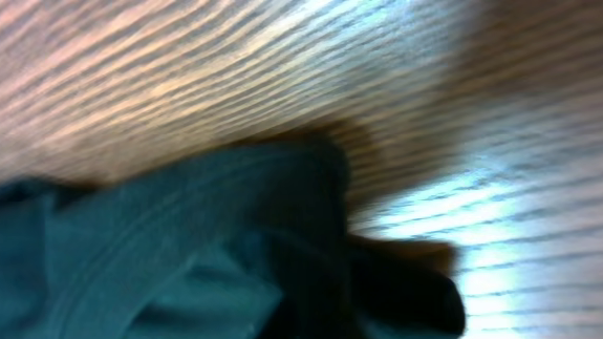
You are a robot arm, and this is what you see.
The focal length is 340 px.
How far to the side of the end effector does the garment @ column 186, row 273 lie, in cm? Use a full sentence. The lateral move that lines the hand up with the garment @ column 186, row 273 is 4.4 centimeters to the left.
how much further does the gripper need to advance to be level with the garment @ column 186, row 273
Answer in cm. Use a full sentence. The gripper's remaining advance to be level with the garment @ column 186, row 273 is 2.4 centimeters.
